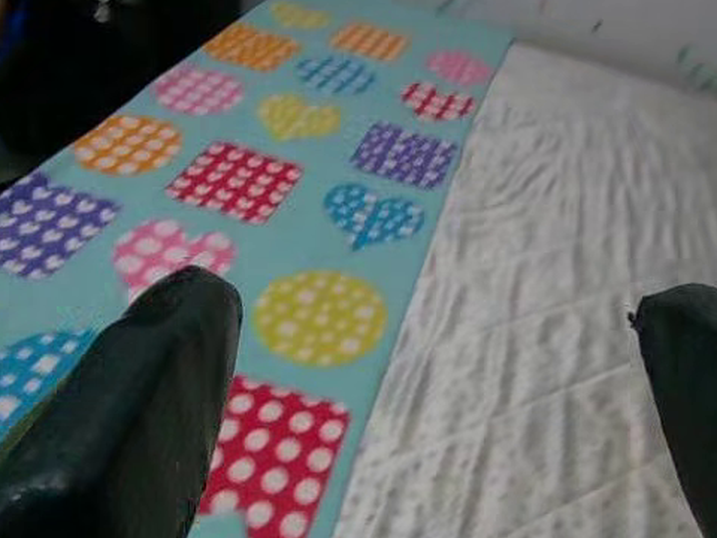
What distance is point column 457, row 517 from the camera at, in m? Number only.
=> 0.476
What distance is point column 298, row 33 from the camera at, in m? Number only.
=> 1.094
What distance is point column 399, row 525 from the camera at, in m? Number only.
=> 0.466
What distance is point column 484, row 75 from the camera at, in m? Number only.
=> 1.098
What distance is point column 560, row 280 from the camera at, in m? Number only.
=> 0.707
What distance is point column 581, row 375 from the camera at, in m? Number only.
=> 0.601
